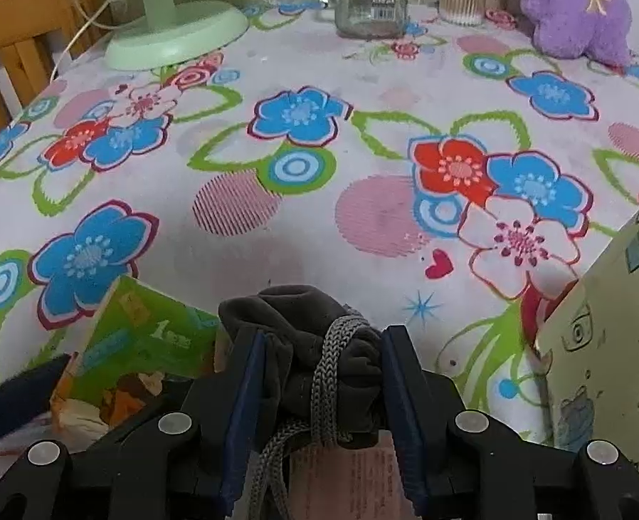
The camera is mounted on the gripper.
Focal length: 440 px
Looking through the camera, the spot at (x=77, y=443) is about 119 mm away.
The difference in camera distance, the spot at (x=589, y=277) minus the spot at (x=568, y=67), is -230 mm.
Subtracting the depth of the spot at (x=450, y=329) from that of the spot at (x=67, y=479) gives -123 mm.
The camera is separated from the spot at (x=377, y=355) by 118 mm.
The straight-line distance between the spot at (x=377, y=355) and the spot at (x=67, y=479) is 84 mm.
